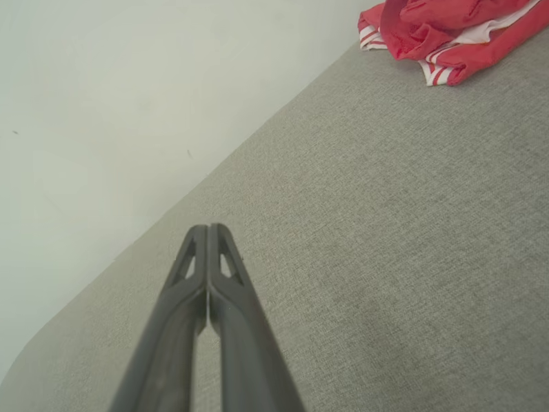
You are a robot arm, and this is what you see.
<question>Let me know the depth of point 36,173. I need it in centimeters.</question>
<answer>56.5 centimeters</answer>
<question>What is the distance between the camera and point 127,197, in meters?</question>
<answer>0.621 meters</answer>
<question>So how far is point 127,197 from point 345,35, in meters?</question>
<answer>0.467 meters</answer>
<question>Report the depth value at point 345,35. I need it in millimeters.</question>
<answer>566 millimeters</answer>
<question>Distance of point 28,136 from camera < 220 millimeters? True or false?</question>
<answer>False</answer>
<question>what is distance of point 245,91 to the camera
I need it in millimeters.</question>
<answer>576 millimeters</answer>
